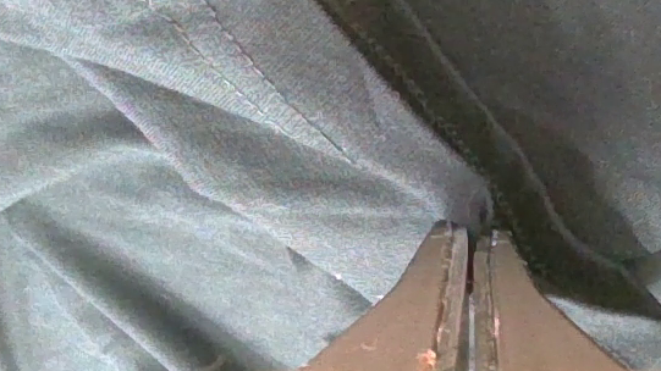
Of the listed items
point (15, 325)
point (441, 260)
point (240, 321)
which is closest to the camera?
point (441, 260)

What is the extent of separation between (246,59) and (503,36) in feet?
0.16

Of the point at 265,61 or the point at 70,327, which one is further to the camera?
the point at 70,327

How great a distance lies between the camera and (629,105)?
137 mm

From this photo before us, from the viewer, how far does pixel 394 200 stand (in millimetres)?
162

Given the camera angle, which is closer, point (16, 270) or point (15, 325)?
point (16, 270)

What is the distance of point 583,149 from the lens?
14.8cm

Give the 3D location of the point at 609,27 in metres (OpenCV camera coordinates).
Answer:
(0.049, -0.028, 0.130)

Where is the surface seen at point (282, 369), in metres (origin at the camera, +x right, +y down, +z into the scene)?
(-0.016, 0.068, 0.302)

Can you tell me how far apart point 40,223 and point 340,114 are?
18.8cm

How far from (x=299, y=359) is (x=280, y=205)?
130 millimetres

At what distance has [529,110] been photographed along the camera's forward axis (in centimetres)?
14.8

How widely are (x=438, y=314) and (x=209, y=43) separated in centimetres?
7.8

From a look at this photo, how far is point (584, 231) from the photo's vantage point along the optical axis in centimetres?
15.7

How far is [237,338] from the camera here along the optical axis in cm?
30.2

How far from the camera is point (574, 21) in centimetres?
13.3

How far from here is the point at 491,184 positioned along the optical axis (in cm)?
15.1

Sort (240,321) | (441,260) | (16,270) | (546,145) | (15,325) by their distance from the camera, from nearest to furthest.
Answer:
(441,260), (546,145), (240,321), (16,270), (15,325)

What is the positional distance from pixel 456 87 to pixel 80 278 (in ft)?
0.67

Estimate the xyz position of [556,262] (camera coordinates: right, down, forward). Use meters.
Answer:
(0.046, 0.016, 0.156)

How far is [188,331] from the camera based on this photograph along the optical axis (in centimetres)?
30.9

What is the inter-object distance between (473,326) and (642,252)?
0.07m

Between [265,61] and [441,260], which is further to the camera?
[265,61]
